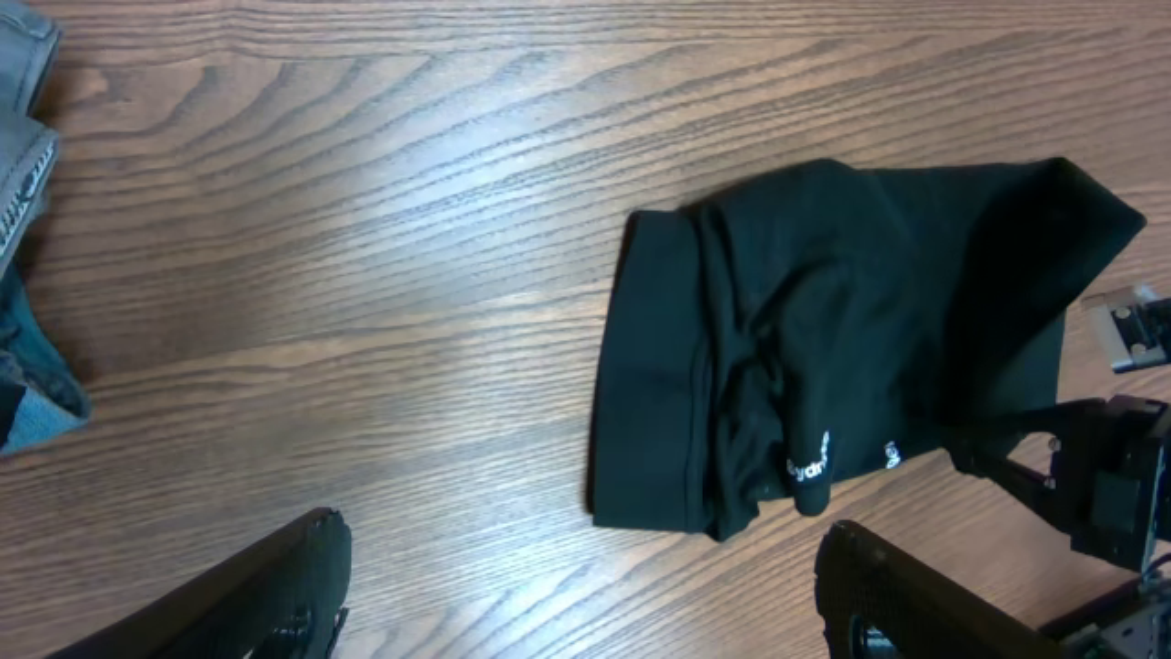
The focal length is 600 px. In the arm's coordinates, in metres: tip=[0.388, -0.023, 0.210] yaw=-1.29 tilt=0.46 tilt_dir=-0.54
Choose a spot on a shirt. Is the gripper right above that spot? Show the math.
Shirt: pixel (826, 348)
Going straight down, the gripper lands at: (434, 336)
Offset right in the picture: about 0.224 m
Offset up in the picture: about -0.013 m
Picture right, in the arm's axes = (cos(yaw), sin(yaw)) = (cos(-1.29), sin(-1.29)) = (0.277, -0.961)
Picture up, in the arm's axes = (-sin(yaw), cos(yaw)) = (0.961, 0.277)
Move = offset right * picture right + offset up * picture up = 0.224 * (0.277, -0.961) + (-0.013) * (0.961, 0.277) = (0.050, -0.219) m
Goal = tip + move = (0.388, -0.023) + (0.050, -0.219) = (0.438, -0.242) m
Distance to move = sqrt(0.050^2 + (-0.219)^2) = 0.225 m
Lined up (within 0.02 m)? 0.225 >= 0.02, so no
